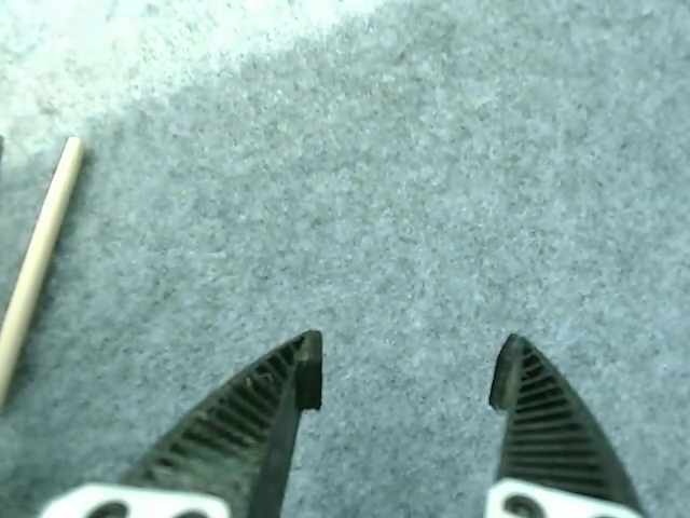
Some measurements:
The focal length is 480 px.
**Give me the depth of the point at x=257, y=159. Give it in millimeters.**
163 mm

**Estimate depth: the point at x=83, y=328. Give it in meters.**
0.142 m

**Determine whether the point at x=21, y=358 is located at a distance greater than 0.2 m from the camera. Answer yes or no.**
no

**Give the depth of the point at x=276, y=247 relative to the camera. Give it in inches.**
6.2 in

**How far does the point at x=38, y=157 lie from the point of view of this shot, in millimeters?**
152 mm

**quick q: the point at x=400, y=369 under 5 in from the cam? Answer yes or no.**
no

